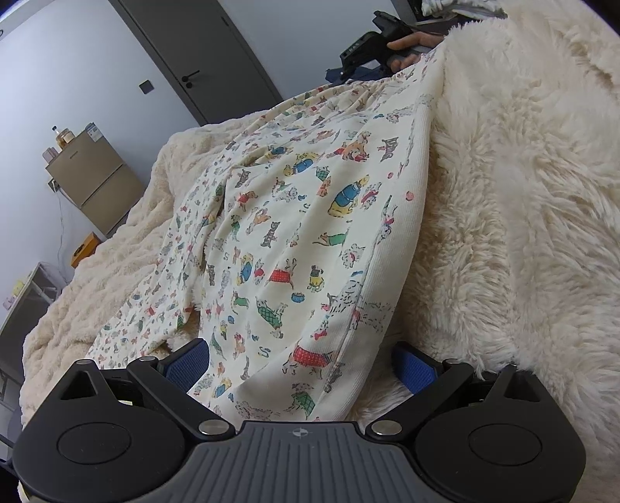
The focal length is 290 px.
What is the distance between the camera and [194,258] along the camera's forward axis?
0.361 meters

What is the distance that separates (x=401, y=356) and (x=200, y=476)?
10.7 centimetres

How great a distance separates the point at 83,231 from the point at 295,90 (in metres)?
2.165

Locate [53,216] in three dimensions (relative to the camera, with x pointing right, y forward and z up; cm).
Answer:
(-174.2, 148.2, 41.5)

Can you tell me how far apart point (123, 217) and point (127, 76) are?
1.189 m

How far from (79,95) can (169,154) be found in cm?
161.2

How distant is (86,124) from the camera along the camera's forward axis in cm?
147.4

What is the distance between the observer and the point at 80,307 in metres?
0.741

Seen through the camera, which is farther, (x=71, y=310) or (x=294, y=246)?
(x=71, y=310)

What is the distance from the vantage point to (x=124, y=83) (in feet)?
5.098

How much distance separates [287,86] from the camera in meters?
2.327

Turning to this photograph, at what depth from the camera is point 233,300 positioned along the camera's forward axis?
0.270 metres

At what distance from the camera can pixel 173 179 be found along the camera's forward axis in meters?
0.795

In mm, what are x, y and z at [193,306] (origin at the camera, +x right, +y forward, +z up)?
(-141, 371, -42)

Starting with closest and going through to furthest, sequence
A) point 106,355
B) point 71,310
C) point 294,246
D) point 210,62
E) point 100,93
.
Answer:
1. point 294,246
2. point 106,355
3. point 71,310
4. point 100,93
5. point 210,62

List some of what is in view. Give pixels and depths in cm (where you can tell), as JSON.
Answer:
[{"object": "printed garment", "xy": [310, 232], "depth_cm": 20.1}, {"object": "fleecy bed", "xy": [523, 194]}]

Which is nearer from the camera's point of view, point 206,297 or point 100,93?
point 206,297

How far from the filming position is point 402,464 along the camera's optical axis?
0.163 ft
